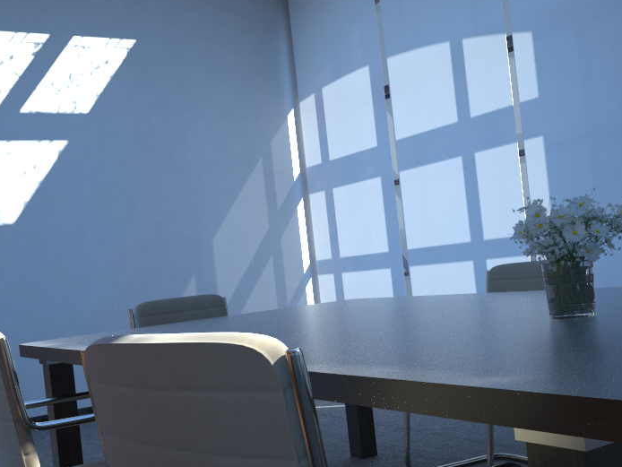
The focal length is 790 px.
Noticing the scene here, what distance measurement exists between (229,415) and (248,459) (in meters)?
0.07

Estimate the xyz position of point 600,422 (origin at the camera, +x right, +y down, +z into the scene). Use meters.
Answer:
(0.34, 0.22, 0.94)

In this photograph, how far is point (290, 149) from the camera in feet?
24.6

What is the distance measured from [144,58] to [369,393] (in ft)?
19.4

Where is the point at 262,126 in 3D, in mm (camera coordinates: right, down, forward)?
(-452, -980, 7347)

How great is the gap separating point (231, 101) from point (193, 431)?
626 cm

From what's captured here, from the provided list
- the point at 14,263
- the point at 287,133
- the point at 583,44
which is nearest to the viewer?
the point at 583,44

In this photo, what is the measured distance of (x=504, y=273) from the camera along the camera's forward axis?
3790 millimetres

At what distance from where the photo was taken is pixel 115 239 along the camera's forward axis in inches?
254

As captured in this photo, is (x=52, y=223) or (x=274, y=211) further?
(x=274, y=211)

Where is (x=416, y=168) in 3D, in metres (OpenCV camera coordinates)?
(0.81, -0.50, 6.21)

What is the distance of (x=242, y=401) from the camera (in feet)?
3.48

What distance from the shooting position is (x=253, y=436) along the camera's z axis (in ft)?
3.47

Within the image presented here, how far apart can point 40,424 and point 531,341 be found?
54.4 inches

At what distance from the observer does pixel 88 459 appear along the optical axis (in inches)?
183

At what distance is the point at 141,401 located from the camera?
1213 mm

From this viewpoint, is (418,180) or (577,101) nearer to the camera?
(577,101)

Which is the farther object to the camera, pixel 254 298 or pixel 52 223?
pixel 254 298

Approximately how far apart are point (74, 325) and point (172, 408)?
532cm

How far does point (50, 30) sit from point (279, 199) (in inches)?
96.2

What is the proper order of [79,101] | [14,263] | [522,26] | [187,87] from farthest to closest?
[187,87] > [79,101] > [14,263] > [522,26]

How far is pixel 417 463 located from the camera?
3842mm

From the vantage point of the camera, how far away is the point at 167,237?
264 inches
